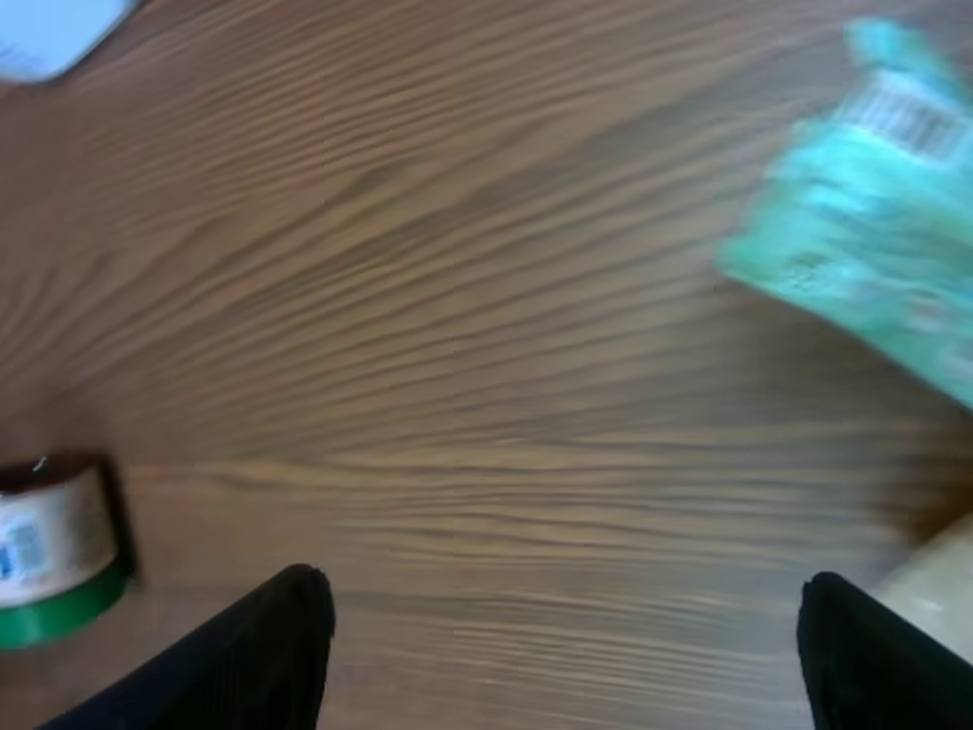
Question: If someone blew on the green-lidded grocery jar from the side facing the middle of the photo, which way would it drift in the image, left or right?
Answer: left

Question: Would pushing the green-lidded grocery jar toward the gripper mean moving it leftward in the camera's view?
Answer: no

